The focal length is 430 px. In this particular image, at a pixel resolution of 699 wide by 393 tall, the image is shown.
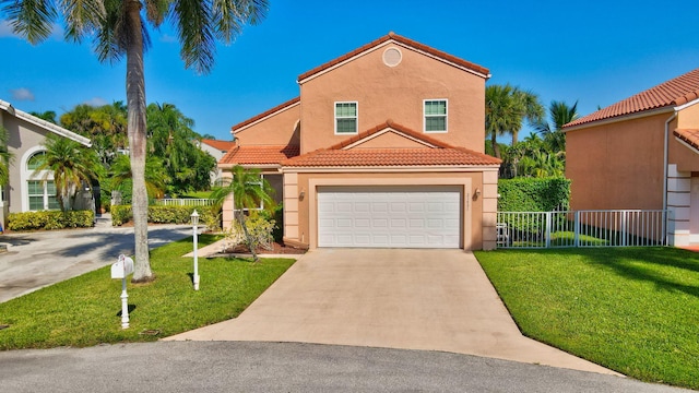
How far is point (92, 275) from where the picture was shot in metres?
11.5

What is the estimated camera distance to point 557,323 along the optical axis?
7.40 m

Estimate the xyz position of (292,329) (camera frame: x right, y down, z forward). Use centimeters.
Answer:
(-99, 230, 745)

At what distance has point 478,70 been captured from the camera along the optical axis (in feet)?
52.2

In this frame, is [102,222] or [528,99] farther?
[528,99]

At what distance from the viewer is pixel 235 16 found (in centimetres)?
1052

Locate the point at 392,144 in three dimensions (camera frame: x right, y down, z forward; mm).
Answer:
(1571, -1890, 15648)

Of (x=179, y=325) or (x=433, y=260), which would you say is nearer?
(x=179, y=325)

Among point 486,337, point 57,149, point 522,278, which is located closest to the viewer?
point 486,337

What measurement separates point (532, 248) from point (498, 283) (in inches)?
198

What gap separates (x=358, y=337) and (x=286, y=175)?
870 cm

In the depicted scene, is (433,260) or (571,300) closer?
(571,300)

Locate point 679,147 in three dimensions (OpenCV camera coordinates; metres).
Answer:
(10.78, -1.59, 14.02)

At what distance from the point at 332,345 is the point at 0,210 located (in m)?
20.8

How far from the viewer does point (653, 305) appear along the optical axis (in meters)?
8.21

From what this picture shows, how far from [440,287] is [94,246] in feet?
45.3

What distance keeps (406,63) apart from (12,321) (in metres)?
14.0

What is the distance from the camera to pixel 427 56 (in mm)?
16219

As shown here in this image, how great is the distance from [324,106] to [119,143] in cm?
2694

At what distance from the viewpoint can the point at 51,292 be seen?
9.83 metres

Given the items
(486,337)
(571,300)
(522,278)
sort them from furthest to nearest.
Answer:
1. (522,278)
2. (571,300)
3. (486,337)

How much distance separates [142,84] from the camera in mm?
10273

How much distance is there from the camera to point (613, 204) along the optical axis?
17.8m
